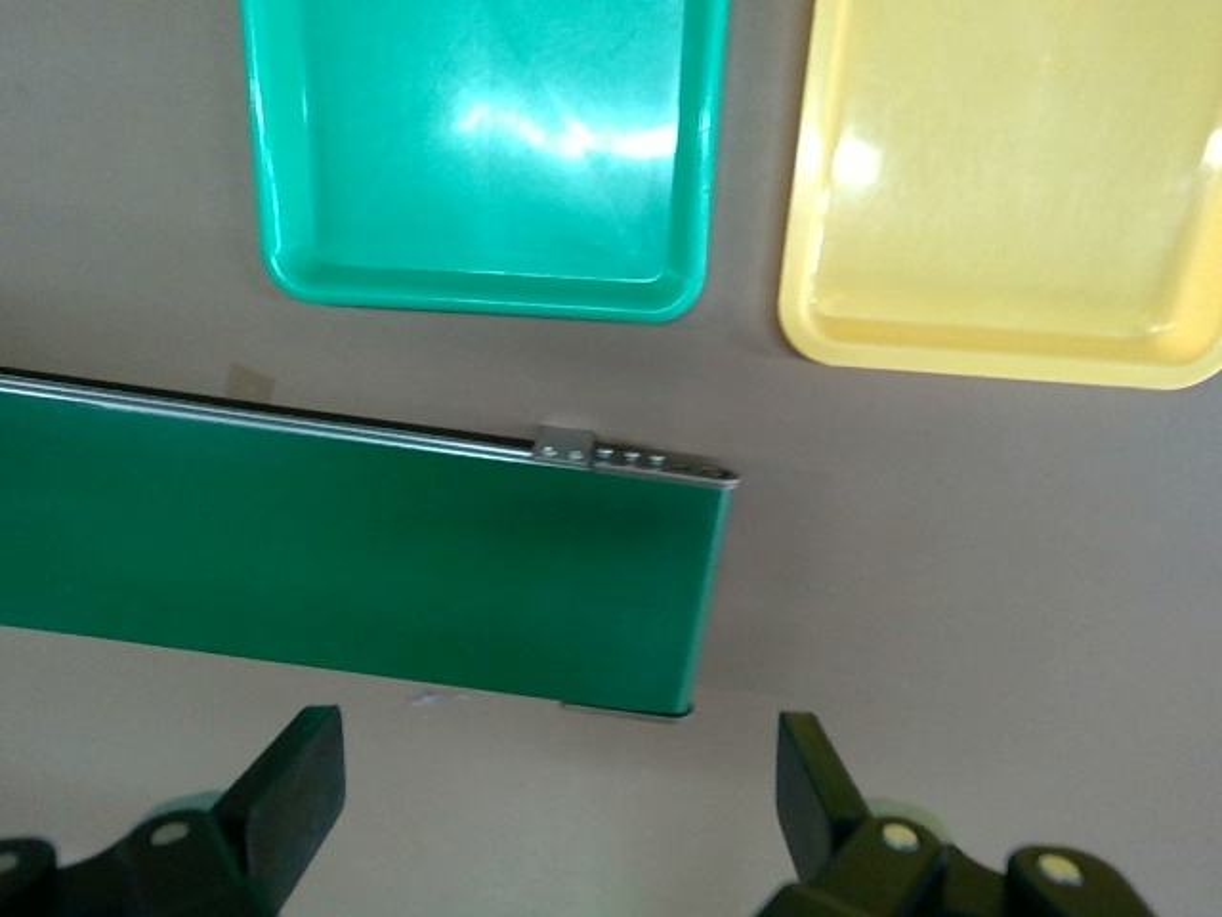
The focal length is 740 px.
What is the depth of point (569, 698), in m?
0.451
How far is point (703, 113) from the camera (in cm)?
39.1
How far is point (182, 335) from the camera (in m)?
0.458
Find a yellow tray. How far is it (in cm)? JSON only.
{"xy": [1007, 205], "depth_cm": 41.7}
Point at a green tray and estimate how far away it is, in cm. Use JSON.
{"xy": [464, 153], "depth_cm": 41.9}
